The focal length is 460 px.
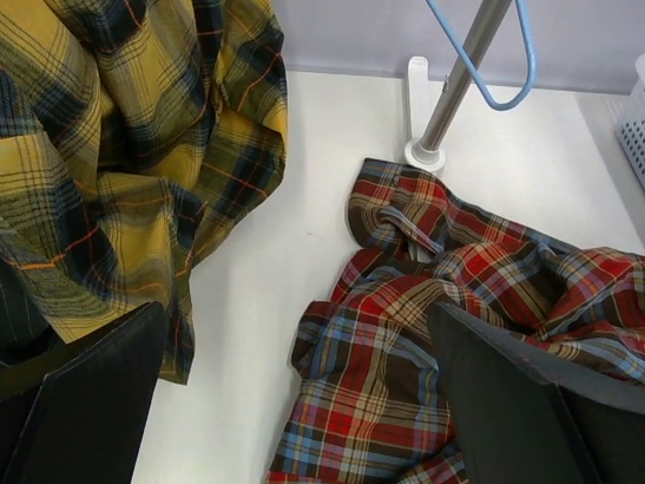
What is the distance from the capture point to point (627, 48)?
71.8 centimetres

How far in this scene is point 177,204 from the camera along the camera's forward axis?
373mm

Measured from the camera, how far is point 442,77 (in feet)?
2.402

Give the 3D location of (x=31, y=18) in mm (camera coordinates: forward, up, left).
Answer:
(214, 106, 138)

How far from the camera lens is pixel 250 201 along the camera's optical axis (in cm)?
44.3

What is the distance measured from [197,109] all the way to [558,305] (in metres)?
0.359

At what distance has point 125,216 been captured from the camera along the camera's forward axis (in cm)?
33.8

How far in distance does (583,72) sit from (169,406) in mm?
776

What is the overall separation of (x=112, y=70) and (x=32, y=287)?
141mm

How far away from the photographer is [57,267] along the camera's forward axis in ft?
0.717

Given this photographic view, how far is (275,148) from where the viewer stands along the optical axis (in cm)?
43.7

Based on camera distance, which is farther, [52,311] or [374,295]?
[374,295]

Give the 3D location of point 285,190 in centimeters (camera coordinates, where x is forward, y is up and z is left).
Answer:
(57.5, 6.4, 4.6)

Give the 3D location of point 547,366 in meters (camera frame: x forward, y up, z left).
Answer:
(0.095, -0.026, -0.047)

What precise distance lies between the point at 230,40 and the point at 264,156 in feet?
0.401

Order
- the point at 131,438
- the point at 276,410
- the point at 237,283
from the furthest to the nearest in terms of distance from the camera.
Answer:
the point at 237,283, the point at 276,410, the point at 131,438

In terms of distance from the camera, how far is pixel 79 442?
9.0 centimetres

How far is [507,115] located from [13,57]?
659 mm

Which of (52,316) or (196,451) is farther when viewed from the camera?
(196,451)

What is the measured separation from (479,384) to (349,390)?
313 mm

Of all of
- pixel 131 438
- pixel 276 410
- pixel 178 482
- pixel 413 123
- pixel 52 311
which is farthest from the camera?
pixel 413 123

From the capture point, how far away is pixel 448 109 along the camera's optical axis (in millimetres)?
516

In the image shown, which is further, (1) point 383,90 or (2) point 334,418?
(1) point 383,90
